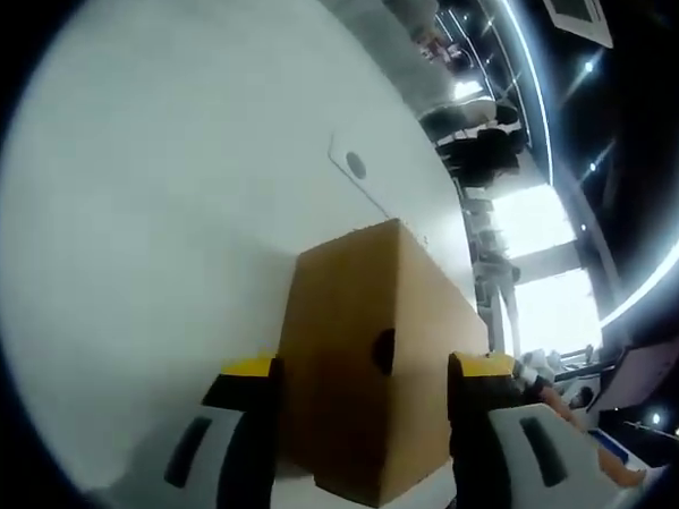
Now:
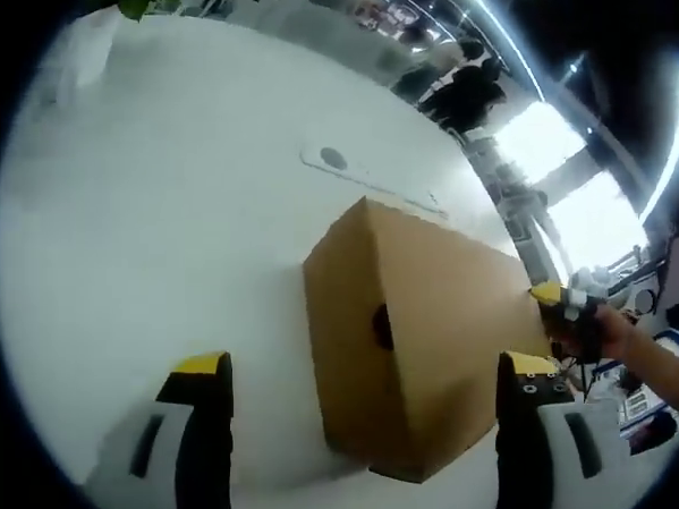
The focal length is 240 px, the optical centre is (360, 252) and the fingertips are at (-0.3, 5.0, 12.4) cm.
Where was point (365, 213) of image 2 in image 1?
[396, 235]
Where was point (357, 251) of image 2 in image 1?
[378, 267]
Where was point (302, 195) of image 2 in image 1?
[318, 189]
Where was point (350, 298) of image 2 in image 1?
[354, 310]
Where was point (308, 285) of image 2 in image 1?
[298, 280]
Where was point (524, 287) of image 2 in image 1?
[483, 350]
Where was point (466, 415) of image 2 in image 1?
[423, 450]
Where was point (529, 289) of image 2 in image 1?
[487, 354]
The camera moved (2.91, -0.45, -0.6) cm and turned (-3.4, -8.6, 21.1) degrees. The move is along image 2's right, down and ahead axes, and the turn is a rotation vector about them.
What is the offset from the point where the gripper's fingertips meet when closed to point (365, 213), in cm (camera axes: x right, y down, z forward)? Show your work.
Match in image 1: (396, 235)
Lens distortion: small
Without the rotation = (396, 235) rotated by (3.4, 8.6, -21.1) degrees = (422, 201)
Shift in x = 422 - 365 = 57 px
Pixels from centre = 422 - 360 = 62 px
Depth = (focal length * move right - pixels from centre * move ahead) / shift = (240 * 2.91 - 62 * (-0.6)) / 57 = (698.4 - (-37.2)) / 57 = 735.6 / 57 = 12.9 cm
Right of the camera = (x - centre x) * depth / focal length = (365 - 360) * 12.9 / 240 = 0.3 cm
Down from the camera = (y - centre y) * depth / focal length = (213 - 252) * 12.9 / 240 = -2.1 cm
Offset = (right, down, depth) - fingertips = (0.3, -2.1, 12.9) - (-0.3, 5.0, 12.4) = (0.6, -7.1, 0.5) cm
If I closed now, would that point be between the fingertips? no
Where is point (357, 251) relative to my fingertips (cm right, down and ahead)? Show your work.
Match in image 1: (378, 267)
Lens distortion: small
Without the rotation = (378, 267) rotated by (3.4, 8.6, -21.1) degrees = (416, 239)
Shift in x = 416 - 357 = 59 px
Pixels from centre = 416 - 360 = 56 px
Depth = (focal length * move right - pixels from centre * move ahead) / shift = (240 * 2.91 - 56 * (-0.6)) / 59 = (698.4 - (-33.6)) / 59 = 732 / 59 = 12.4 cm
Right of the camera = (x - centre x) * depth / focal length = (357 - 360) * 12.4 / 240 = -0.2 cm
Down from the camera = (y - centre y) * depth / focal length = (251 - 252) * 12.4 / 240 = -0.1 cm
Offset = (right, down, depth) - fingertips = (-0.2, -0.1, 12.4) - (-0.3, 5.0, 12.4) = (0.1, -5.1, 0.0) cm
If I closed now, would that point be between the fingertips? no
